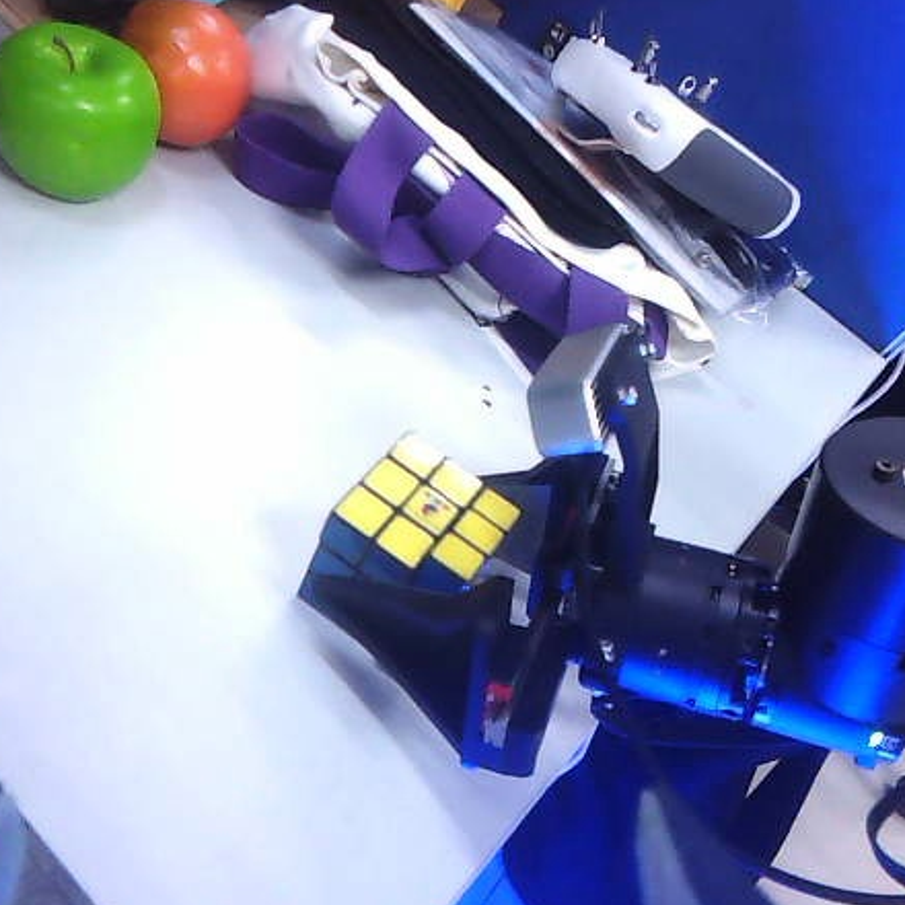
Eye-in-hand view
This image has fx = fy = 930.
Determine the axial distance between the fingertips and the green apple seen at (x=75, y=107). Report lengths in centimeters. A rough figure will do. 38
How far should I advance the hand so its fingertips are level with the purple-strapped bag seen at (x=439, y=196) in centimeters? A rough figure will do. 44
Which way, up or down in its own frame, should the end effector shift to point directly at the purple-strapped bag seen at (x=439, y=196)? down
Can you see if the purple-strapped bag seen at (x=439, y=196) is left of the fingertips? no
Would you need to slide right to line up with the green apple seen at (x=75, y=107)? no
